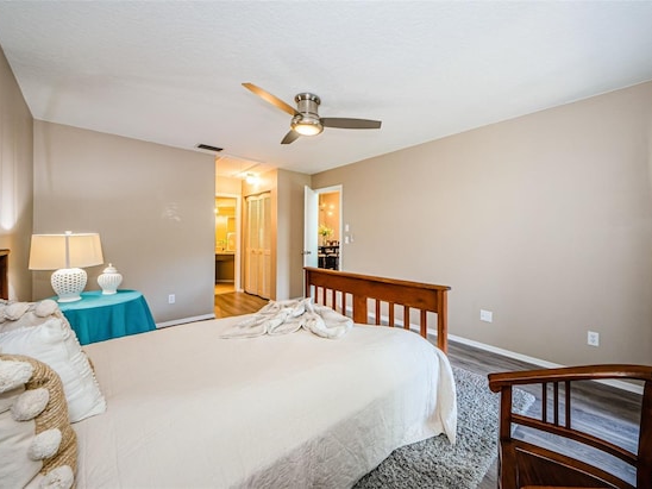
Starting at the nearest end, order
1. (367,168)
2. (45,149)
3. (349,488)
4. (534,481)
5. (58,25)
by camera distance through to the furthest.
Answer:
(534,481) < (349,488) < (58,25) < (45,149) < (367,168)

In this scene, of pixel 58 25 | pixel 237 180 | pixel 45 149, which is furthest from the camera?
pixel 237 180

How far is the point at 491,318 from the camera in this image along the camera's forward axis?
2994 millimetres

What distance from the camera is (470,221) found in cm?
319

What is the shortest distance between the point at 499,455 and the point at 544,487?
7.9 inches

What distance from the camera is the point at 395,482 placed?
4.60 feet

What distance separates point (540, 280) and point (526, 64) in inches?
73.4

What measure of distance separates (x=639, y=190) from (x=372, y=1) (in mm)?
2444

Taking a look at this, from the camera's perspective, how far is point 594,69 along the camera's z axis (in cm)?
197

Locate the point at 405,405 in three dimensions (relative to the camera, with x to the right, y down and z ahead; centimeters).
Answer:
(43, 86, 153)

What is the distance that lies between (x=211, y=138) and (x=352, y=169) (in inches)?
82.5

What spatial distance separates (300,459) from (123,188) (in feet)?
12.5

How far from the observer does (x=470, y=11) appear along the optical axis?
150 centimetres

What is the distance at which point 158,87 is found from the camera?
97.4 inches

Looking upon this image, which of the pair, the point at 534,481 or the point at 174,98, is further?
the point at 174,98

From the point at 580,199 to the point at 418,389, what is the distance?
226 centimetres

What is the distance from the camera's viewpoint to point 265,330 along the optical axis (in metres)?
1.78

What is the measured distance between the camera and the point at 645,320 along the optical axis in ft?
6.82

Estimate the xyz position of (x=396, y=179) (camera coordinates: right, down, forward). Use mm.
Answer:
(1005, -911, 3999)

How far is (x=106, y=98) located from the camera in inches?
106

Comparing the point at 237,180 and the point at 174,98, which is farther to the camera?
the point at 237,180

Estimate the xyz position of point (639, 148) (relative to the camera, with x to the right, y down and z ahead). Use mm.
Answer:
(2455, -752, 2101)
